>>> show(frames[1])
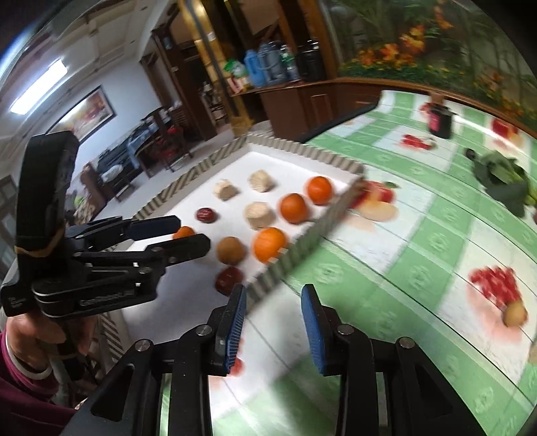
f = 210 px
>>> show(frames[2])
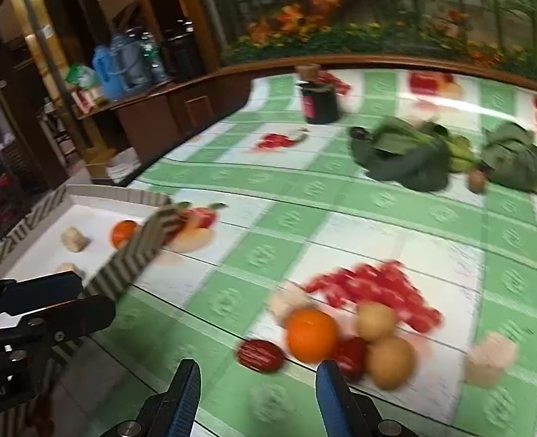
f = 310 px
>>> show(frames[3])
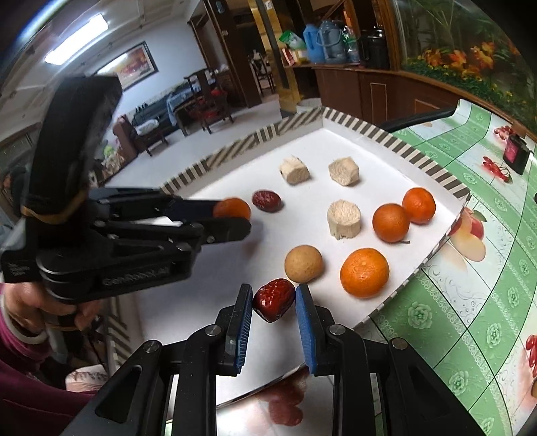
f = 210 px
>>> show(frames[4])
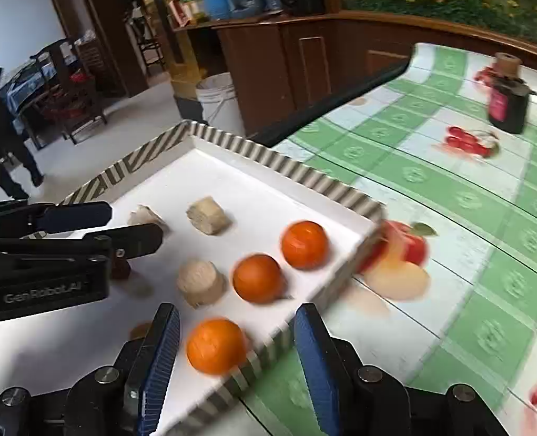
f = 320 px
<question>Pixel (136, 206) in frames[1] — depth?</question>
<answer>About 2.40 m.</answer>
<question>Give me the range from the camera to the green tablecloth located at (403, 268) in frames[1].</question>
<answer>About 0.15 m.</answer>
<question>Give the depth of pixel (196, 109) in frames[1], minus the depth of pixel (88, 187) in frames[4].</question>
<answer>2.60 m.</answer>
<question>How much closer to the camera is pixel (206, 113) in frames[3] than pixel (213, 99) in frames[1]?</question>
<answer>0.80 m.</answer>
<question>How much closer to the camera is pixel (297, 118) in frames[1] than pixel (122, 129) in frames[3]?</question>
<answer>1.48 m.</answer>
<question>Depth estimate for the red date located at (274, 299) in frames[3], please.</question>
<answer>About 0.11 m.</answer>
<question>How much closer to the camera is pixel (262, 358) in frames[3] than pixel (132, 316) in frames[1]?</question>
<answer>0.07 m.</answer>
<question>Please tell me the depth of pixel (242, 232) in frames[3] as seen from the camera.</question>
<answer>About 0.16 m.</answer>
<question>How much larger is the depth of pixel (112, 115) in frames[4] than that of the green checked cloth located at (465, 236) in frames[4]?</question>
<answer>About 2.66 m.</answer>
